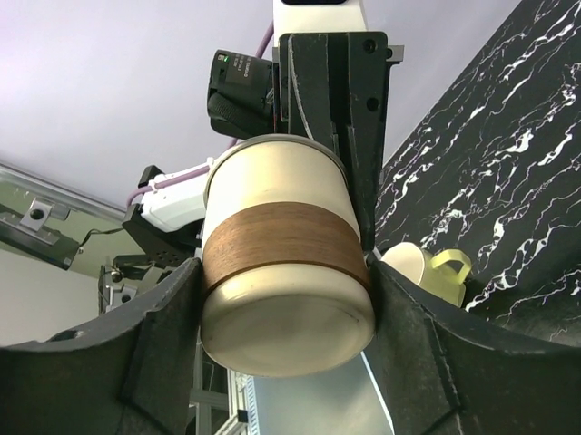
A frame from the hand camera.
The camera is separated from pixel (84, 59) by 61 cm.
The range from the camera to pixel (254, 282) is 11 cm.
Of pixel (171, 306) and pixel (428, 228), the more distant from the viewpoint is pixel (428, 228).
